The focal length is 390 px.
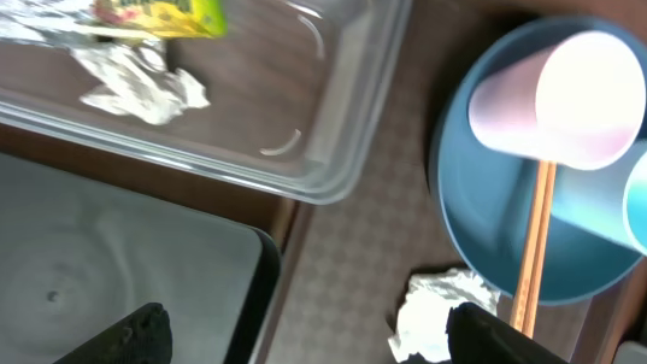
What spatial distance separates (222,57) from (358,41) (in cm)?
9.6

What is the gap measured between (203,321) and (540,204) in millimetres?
259

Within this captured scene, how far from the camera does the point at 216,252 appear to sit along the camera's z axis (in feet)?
0.904

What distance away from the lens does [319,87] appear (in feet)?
0.923

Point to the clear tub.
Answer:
[317,148]

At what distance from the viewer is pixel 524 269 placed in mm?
275

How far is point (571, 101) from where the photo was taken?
0.235 metres

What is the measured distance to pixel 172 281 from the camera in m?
0.271

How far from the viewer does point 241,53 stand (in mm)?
267

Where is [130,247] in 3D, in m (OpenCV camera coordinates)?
(-0.132, 0.045, 0.262)

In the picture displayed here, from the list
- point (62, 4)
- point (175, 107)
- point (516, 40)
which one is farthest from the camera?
point (516, 40)

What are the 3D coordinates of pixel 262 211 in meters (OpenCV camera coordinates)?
(-0.045, 0.021, 0.282)

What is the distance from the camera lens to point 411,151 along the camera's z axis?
0.303 metres

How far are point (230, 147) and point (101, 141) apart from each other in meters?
0.110

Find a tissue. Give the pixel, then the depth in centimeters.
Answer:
[142, 86], 22.5 centimeters

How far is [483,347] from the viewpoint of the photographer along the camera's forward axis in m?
0.081

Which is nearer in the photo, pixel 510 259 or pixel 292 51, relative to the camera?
pixel 292 51

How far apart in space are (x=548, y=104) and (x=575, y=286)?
0.155 metres

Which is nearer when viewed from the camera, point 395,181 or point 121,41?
point 121,41
